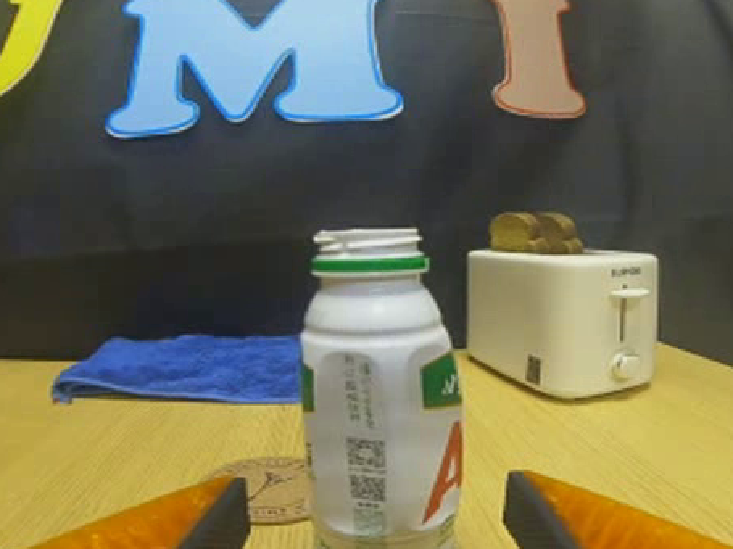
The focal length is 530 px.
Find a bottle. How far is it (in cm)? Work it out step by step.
Pixel: (379, 403)
Endpoints: (303, 414), (460, 409)
Span in pixels = √((460 - 303)² + (414 - 409)²) = 157 px
Physical span ≈ 5.0 cm
Distance from the camera = focal length · physical span / span in pixels = 530 · 5.0 / 157 = 16.9 cm
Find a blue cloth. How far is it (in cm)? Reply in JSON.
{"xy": [194, 367], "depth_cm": 49.9}
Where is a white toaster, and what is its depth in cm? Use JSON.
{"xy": [558, 303], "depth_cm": 40.3}
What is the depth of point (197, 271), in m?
0.603
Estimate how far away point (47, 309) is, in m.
0.605
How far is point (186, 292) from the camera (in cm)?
60.8
